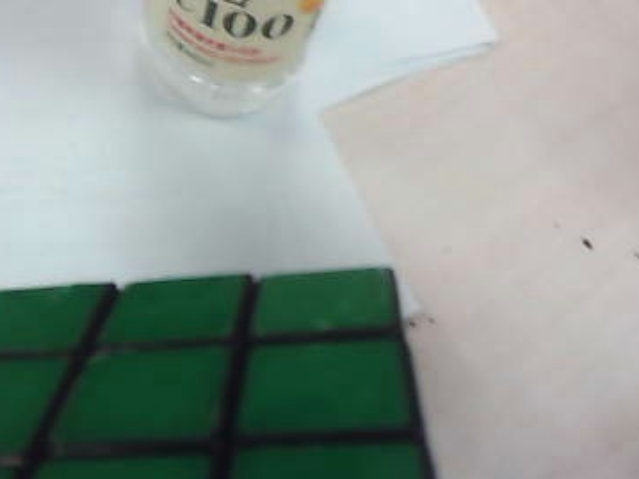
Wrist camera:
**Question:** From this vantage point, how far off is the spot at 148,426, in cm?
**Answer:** 7.8 centimeters.

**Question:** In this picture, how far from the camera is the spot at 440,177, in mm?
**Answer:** 336 millimeters, roughly.

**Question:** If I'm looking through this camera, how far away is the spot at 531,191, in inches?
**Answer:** 13.7 inches from the camera.

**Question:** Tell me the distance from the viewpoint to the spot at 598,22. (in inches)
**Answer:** About 15.8 inches from the camera.

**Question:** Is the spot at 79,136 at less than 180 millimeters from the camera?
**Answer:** No

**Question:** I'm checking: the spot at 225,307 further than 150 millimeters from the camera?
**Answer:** No

